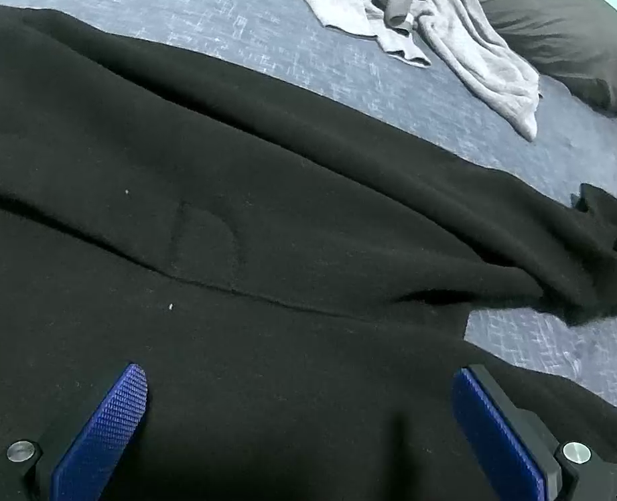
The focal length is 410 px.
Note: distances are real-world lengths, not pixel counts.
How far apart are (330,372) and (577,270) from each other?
0.731 feet

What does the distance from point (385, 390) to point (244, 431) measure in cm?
5.7

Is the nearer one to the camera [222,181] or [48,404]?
[48,404]

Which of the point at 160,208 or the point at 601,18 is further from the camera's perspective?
the point at 601,18

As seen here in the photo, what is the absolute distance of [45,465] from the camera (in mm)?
61

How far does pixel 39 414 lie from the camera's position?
0.101 meters

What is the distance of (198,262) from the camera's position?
16.2cm

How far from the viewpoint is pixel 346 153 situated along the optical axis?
21.5 cm

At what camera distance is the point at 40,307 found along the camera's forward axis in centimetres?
12.2

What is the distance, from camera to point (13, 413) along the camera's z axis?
0.097 m

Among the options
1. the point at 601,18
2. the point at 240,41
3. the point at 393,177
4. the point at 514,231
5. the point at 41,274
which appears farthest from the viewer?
the point at 601,18

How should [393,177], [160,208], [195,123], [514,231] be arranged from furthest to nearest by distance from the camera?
1. [514,231]
2. [393,177]
3. [195,123]
4. [160,208]

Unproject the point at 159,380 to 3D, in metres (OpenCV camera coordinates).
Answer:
(-0.048, 0.043, 0.125)

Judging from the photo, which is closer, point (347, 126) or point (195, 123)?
point (195, 123)

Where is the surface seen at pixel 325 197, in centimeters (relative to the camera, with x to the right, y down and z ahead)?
(0.8, -2.6, 19.9)

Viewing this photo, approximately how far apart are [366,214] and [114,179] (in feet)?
0.393

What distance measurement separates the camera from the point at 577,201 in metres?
0.424

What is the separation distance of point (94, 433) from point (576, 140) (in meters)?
0.746

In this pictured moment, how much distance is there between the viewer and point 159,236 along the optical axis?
0.161m

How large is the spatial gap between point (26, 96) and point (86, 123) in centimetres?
3.9

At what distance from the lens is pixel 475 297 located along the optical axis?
222 millimetres

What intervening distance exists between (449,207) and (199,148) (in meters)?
0.138

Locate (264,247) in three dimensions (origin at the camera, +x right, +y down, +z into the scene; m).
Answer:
(-0.019, -0.001, 0.174)
